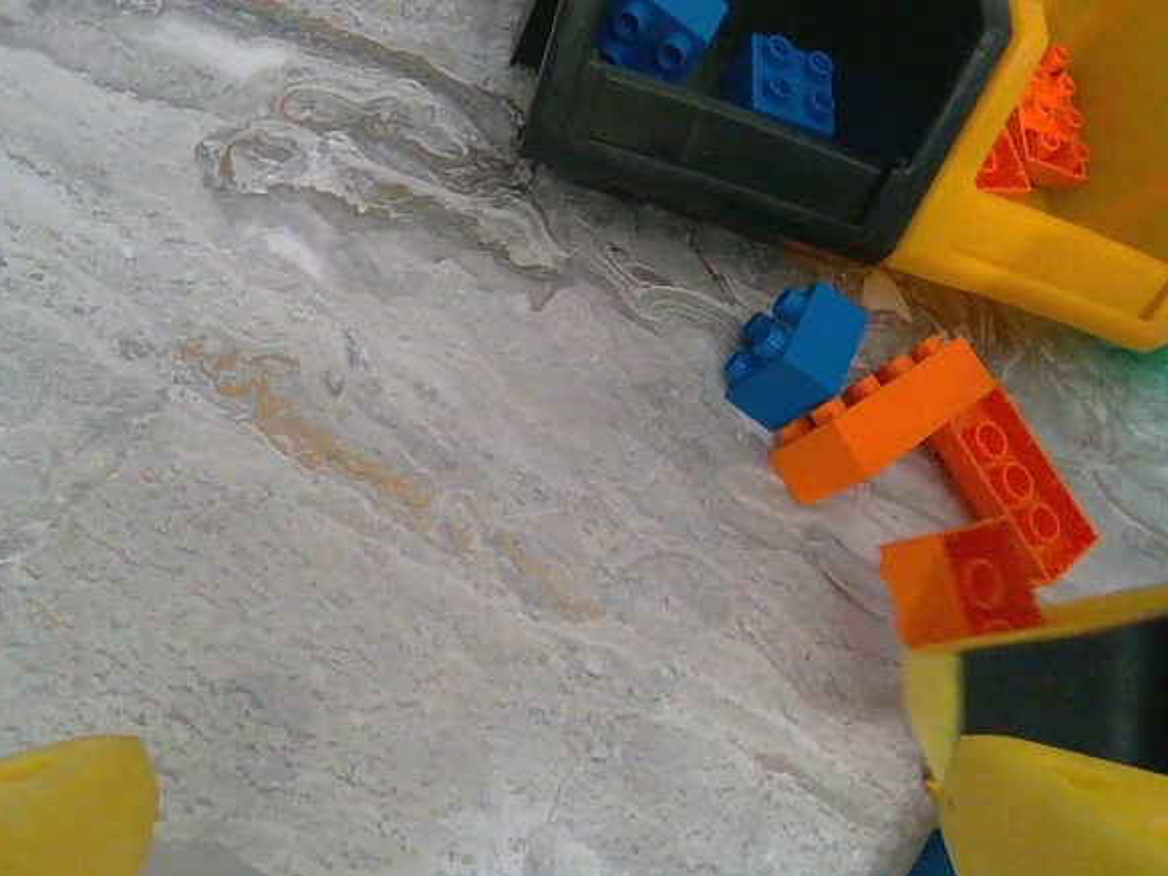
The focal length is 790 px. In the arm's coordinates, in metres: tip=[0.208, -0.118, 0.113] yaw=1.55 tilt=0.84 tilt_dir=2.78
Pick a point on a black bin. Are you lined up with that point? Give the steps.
Black bin: at (768, 125)
Going straight down, the gripper lands at: (393, 767)
Gap right in the image ≈ 0.085 m
Gap up in the image ≈ 0.169 m
Image right, in the arm's axes = (cos(yaw), sin(yaw)) = (cos(1.55), sin(1.55)) = (0.021, 1.000)
Image up, in the arm's axes = (-sin(yaw), cos(yaw)) = (-1.000, 0.021)
Move = gap right * image right + gap up * image up = 0.085 * (0.021, 1.000) + 0.169 * (-1.000, 0.021) = (-0.167, 0.089) m
Goal = tip + move = (0.208, -0.118) + (-0.167, 0.089) = (0.041, -0.029) m
Length of the move = sqrt((-0.167)^2 + 0.089^2) = 0.189 m
Lined up (within 0.02 m)? 0.189 >= 0.02, so no
